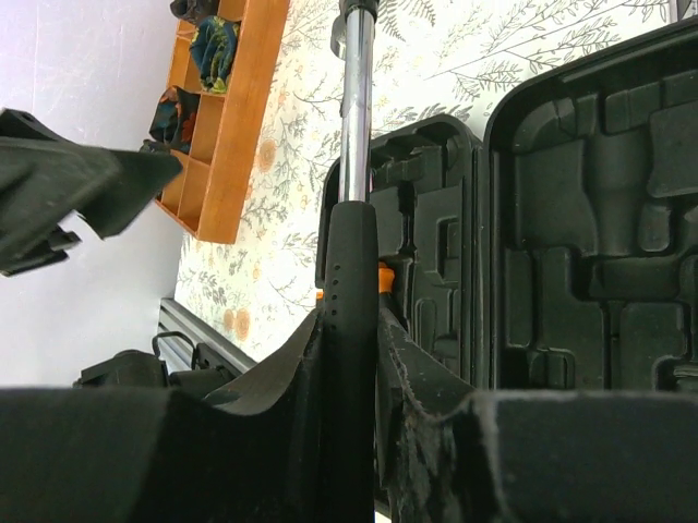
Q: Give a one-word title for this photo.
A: Toolcase
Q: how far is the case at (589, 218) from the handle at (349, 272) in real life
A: 148 millimeters
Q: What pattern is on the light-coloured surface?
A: Leafy plant print
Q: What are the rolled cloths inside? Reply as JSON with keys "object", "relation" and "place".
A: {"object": "rolled cloths", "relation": "in", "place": "wooden organizer with compartments"}
